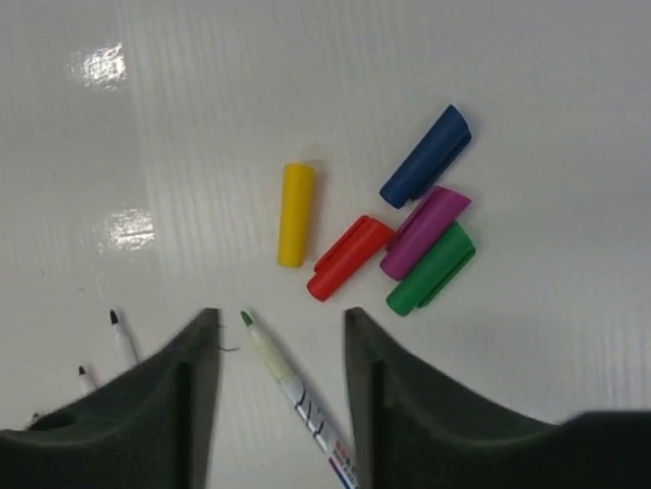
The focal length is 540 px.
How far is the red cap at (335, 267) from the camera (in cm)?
22.1
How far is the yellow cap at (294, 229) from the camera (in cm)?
21.8
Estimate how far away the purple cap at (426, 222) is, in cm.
20.6
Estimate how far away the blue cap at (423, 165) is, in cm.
19.6
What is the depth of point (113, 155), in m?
0.244
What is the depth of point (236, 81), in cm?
22.3
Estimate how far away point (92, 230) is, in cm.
25.4
